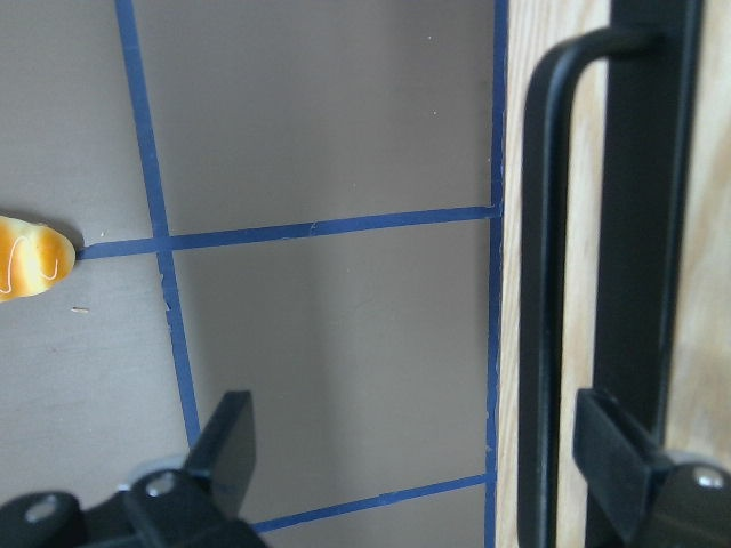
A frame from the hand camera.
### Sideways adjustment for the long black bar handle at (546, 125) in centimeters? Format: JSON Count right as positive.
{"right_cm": 2.9}

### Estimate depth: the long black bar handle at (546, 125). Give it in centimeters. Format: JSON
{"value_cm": 12.5}

